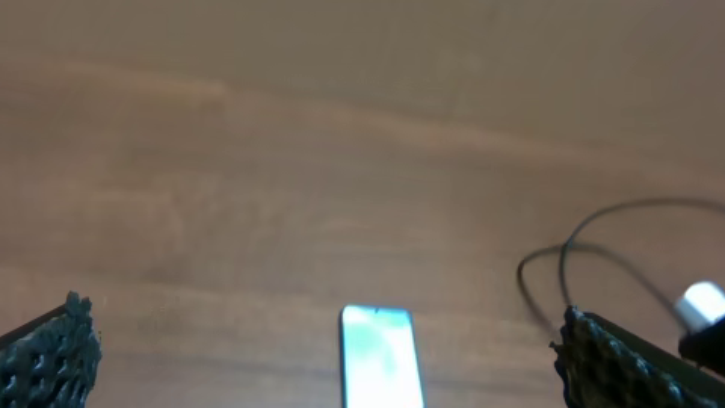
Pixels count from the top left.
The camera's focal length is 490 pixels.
The phone is on the left or the right of the end effector? Use a full sentence. -> Measured against the claw, the phone lies right.
Do the fingers need to come up or go down in the wrist cam's view to aim at the phone? Use a full sentence. -> As shown by the wrist cam, the gripper reaches the phone in aim by moving down.
Teleop check — nudging the hand 20 cm forward, would it still be short of the phone? -> Yes
